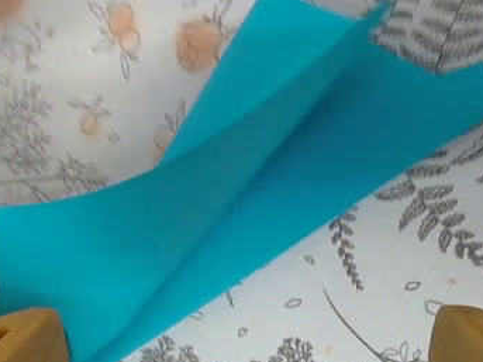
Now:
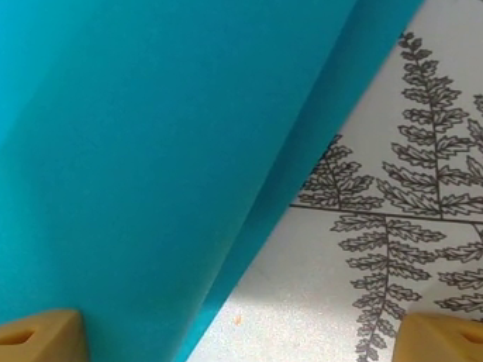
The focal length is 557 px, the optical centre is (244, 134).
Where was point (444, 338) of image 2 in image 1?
on the gripper
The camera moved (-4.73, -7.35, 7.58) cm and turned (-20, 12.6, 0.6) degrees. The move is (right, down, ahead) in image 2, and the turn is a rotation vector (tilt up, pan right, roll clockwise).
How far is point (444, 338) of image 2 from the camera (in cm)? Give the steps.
Match in image 1: it moves with the camera, so can't triangulate
Estimated depth ≈ 8.0 cm
